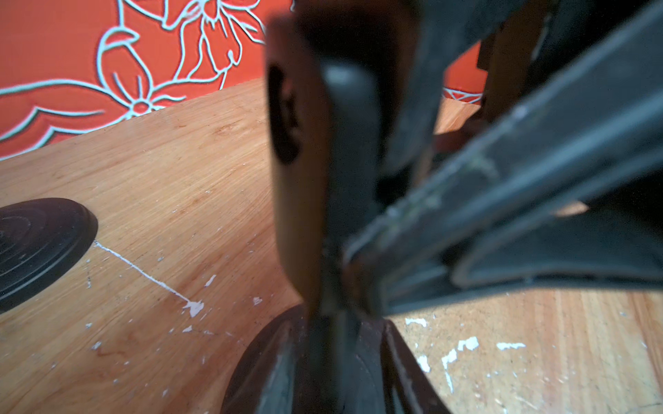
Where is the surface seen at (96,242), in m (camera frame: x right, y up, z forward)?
(-0.215, -0.036, 0.209)

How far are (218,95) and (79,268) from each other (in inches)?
15.00

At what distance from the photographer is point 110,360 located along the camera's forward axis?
0.146 m

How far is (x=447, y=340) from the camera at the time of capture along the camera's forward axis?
0.159 metres

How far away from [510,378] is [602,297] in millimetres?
114

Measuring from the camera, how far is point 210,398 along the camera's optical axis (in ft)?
0.439

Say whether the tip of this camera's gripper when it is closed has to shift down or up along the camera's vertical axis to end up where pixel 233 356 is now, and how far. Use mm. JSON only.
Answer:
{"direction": "down", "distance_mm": 44}

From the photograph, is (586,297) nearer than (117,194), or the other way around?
(586,297)

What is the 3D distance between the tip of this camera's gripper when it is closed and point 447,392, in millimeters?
98

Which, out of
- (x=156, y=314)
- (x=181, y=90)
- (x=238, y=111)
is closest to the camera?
(x=156, y=314)

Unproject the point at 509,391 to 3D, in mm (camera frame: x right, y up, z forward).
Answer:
(104, -108, 140)

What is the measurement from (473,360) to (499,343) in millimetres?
25

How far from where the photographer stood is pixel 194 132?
35.9 cm

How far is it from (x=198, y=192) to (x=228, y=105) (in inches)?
9.50

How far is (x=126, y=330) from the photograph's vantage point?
0.158 meters

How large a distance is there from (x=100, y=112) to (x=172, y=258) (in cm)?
35.3

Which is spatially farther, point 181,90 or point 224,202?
point 181,90

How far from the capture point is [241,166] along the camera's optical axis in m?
0.299

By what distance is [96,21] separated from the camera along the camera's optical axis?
1.126 ft

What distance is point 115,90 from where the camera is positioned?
1.263 ft

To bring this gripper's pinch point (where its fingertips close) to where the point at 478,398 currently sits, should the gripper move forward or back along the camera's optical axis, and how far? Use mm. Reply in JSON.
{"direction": "forward", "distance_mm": 42}

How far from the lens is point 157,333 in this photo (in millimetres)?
157

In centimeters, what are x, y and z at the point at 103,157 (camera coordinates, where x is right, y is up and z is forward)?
(-30.5, 5.2, 30.4)

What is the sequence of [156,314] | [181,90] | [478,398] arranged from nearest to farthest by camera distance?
[478,398]
[156,314]
[181,90]

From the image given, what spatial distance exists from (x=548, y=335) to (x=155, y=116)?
0.559m

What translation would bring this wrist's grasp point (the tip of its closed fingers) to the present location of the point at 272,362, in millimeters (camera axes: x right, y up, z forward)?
(-19, 4, -24)
